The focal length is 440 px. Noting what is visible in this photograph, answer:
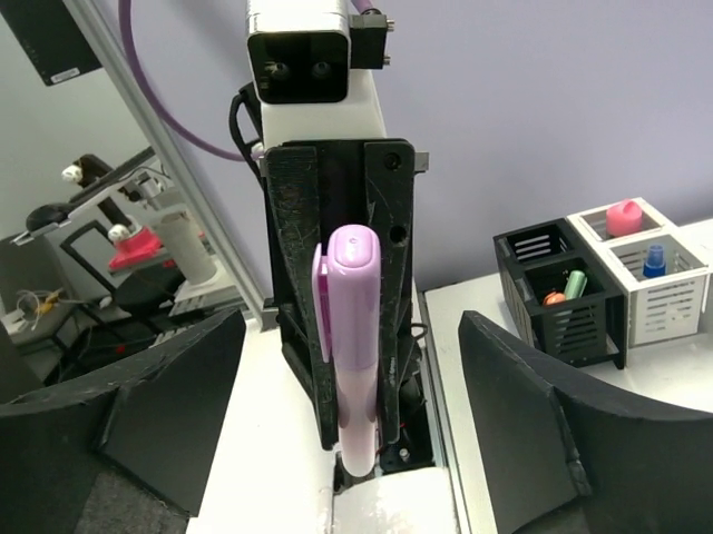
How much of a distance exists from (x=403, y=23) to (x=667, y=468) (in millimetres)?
678

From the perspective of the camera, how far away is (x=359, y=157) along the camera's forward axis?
19.5cm

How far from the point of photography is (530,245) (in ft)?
2.18

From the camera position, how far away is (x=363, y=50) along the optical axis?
18.9 cm

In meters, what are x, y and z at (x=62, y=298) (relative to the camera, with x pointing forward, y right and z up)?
(2.381, -1.669, -0.191)

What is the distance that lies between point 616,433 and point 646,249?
1.983 feet

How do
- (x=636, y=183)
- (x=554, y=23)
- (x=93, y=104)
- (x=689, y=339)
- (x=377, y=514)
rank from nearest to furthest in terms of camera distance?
(x=377, y=514), (x=689, y=339), (x=554, y=23), (x=636, y=183), (x=93, y=104)

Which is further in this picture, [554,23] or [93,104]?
[93,104]

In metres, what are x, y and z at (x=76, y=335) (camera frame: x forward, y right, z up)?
(2.709, -1.814, -0.447)

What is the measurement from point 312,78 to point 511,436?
162 millimetres

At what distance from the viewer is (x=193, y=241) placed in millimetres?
1114

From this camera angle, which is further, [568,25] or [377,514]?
[568,25]

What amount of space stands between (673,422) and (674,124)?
84.7 centimetres

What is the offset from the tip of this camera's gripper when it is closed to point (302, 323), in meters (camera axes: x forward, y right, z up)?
(0.061, -0.025, -0.009)

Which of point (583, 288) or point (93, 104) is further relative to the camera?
point (93, 104)

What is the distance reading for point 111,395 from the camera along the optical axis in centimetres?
7.7

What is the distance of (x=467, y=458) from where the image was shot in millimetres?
532

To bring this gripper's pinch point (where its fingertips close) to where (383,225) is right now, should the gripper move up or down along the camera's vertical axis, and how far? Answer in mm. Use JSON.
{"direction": "up", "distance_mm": 36}

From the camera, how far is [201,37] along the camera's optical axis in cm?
62.0

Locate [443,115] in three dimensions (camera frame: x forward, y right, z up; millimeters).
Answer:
(694, 124, 237)

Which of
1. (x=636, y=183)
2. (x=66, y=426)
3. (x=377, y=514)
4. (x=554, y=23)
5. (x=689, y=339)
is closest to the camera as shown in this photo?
(x=66, y=426)

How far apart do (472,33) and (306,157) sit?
22.02 inches

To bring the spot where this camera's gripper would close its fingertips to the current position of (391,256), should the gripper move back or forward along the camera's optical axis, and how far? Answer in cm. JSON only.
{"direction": "forward", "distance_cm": 3.6}

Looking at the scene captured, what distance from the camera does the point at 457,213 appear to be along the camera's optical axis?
789 mm

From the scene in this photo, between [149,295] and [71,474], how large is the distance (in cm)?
175.3

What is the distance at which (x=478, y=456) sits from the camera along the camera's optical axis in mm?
531

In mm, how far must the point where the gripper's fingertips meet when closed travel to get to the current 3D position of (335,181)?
72
